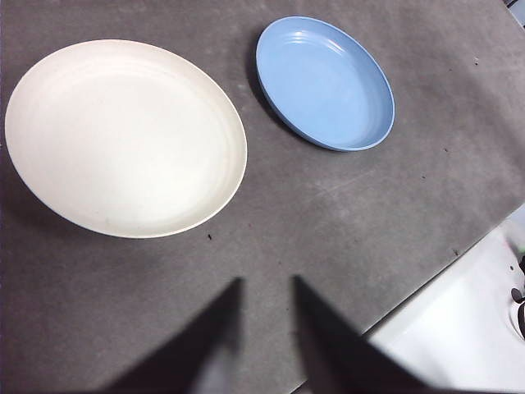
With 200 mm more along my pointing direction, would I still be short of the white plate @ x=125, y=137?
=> Yes
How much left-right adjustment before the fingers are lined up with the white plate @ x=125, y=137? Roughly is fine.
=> Left by 136 mm
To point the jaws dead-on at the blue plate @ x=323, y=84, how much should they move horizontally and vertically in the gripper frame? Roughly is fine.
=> Right by 72 mm and up by 39 mm
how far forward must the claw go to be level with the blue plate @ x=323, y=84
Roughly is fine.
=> Roughly 410 mm
